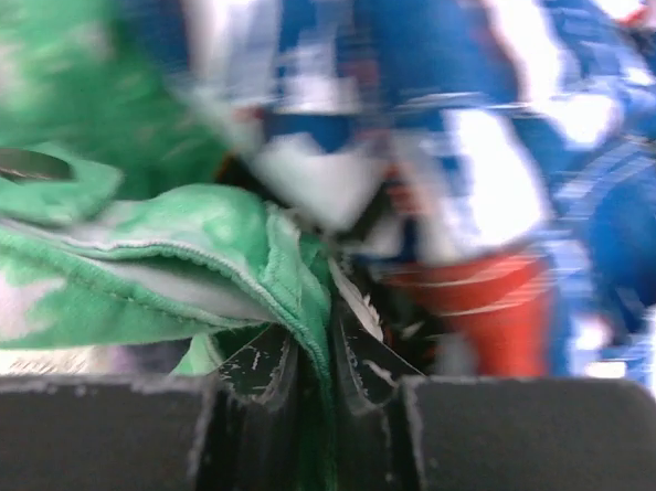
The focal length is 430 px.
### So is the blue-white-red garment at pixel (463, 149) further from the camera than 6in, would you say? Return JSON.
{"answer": false}

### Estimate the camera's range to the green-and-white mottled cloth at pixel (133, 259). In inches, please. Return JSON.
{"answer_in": 4.2}

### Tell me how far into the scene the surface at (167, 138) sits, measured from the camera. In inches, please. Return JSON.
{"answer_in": 6.3}

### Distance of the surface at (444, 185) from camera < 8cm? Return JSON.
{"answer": false}

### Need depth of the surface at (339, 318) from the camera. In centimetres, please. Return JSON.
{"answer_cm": 10.8}

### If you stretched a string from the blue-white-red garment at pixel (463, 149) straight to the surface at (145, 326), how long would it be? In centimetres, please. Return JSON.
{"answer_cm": 8.8}

